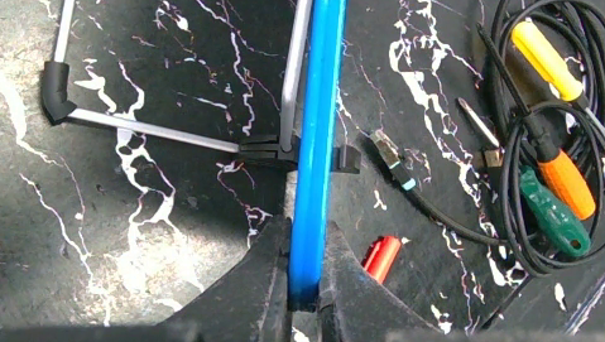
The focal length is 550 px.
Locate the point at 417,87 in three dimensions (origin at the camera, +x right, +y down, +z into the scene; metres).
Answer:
(0.079, -0.057, 0.373)

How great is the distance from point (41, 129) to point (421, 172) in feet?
0.777

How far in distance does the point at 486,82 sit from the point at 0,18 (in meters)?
0.322

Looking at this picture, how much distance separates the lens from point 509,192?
0.402m

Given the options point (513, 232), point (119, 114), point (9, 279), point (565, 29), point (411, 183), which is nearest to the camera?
point (9, 279)

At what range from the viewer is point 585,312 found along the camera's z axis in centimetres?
47.3

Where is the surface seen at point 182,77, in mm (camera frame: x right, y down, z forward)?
(-63, -49, 288)

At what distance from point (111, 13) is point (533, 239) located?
1.137 ft

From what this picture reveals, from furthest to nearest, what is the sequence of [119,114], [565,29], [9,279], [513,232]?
[565,29] > [513,232] > [119,114] > [9,279]

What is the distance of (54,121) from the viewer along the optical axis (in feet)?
0.836

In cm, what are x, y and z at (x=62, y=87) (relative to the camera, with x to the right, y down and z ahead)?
(-11.2, -3.9, 25.4)

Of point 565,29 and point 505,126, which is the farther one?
point 565,29

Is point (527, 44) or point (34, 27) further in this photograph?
point (527, 44)

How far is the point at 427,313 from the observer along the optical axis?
0.375 meters

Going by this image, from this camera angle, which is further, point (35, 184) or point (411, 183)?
point (411, 183)

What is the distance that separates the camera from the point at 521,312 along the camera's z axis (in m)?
0.432

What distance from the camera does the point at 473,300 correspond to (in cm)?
39.9

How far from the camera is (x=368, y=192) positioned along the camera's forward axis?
350 millimetres

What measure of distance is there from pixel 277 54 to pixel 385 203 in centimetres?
11.9

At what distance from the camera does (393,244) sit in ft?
1.152

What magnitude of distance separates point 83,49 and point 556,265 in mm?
364

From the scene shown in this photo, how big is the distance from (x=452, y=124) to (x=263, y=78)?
15.3 centimetres

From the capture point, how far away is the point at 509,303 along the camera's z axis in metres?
0.425
